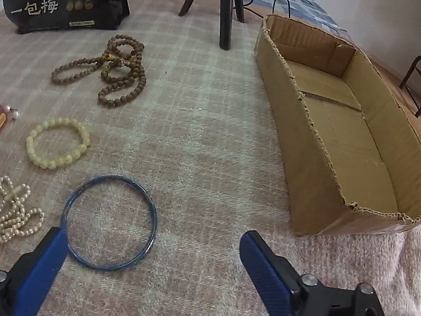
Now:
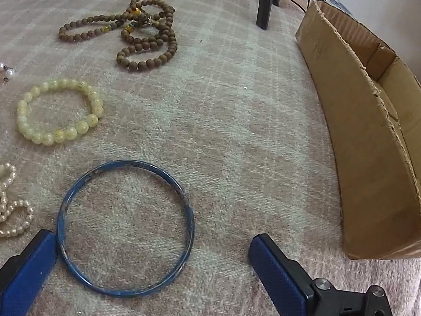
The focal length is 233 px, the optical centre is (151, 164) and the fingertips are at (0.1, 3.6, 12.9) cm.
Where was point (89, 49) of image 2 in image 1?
[77, 90]
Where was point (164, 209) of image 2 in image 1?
[136, 207]
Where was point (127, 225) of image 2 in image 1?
[111, 219]
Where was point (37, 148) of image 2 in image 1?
[44, 171]
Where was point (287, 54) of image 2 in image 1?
[243, 71]
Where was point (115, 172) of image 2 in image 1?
[101, 184]
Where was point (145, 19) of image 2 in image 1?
[118, 61]
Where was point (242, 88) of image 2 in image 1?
[197, 109]
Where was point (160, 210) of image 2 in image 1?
[133, 208]
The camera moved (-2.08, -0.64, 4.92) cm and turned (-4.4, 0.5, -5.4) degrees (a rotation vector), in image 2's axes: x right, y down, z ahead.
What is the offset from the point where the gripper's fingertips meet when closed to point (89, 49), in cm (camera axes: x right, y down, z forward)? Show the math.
Same point in image 1: (77, 90)
Lens distortion: too large to triangulate
Estimated depth ≈ 17.7 cm
Right of the camera ≈ -5.3 cm
Down from the camera ≈ -9.9 cm
From the fingertips = (right, down, depth) - fingertips = (-5.3, -9.9, 17.7) - (0.1, 3.6, 12.9) = (-5.4, -13.5, 4.8) cm
Would closing now pinch that exact spot? no
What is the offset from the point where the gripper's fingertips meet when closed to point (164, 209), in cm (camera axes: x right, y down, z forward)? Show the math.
Same point in image 1: (136, 207)
Lens distortion: small
Corrected for the turn = (136, 207) rotated by (4.4, -0.5, 5.4) degrees = (131, 187)
Disparity in x = 131 - 164 = -33 px
Pixels from centre = 131 - 151 = -20 px
Depth = (focal length * move right - pixels from centre * move ahead) / disparity = (233 * (-2.08) - (-20) * 4.92) / (-33) = (-484.64 - (-98.4)) / (-33) = -386.24 / (-33) = 11.7 cm
Right of the camera = (x - centre x) * depth / focal length = (164 - 151) * 11.7 / 233 = 0.7 cm
Down from the camera = (y - centre y) * depth / focal length = (209 - 164) * 11.7 / 233 = 2.3 cm
From the fingertips = (right, down, depth) - fingertips = (0.7, 2.3, 11.7) - (0.1, 3.6, 12.9) = (0.6, -1.3, -1.2) cm
Would closing now pinch that exact spot? maybe
